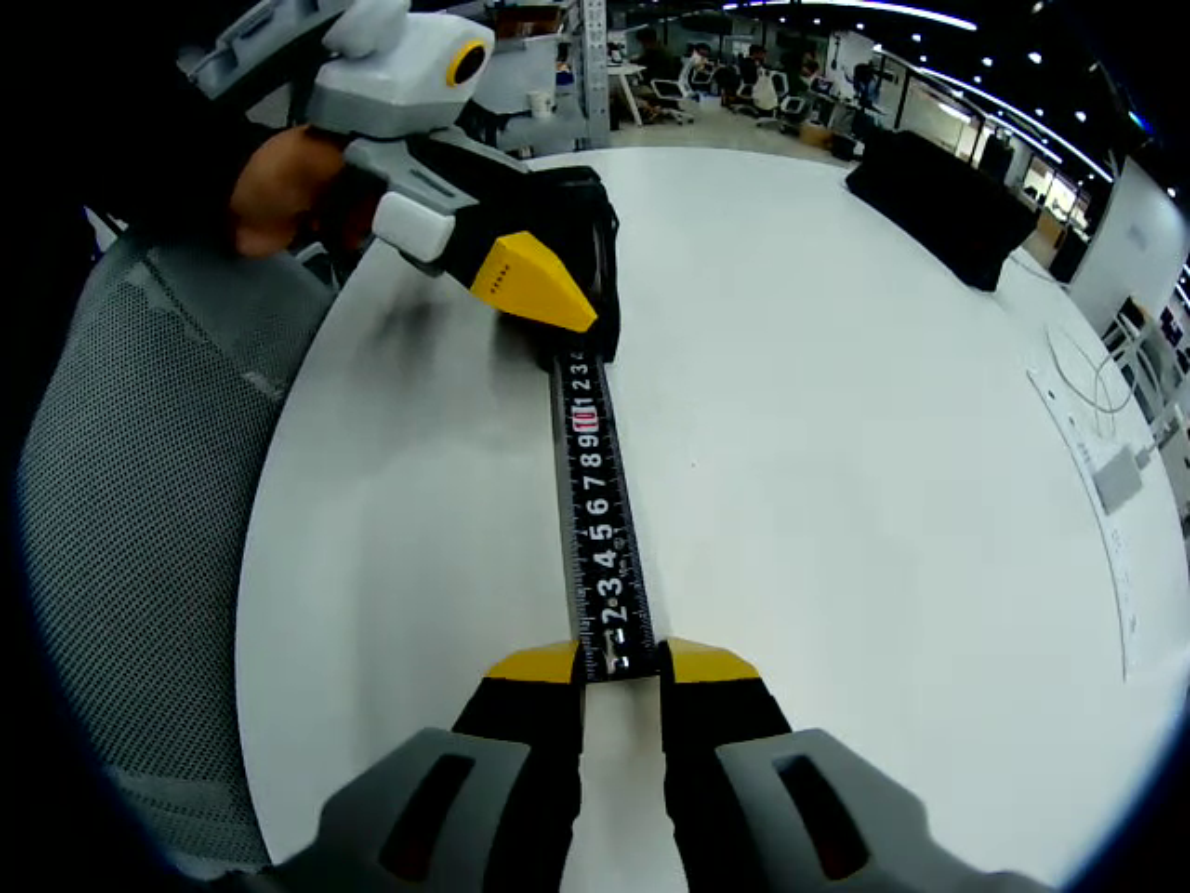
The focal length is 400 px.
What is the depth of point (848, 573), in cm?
13.1
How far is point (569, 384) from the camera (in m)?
0.17
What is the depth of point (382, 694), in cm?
11.3
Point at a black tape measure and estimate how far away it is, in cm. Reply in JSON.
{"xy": [605, 581], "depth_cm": 12.4}
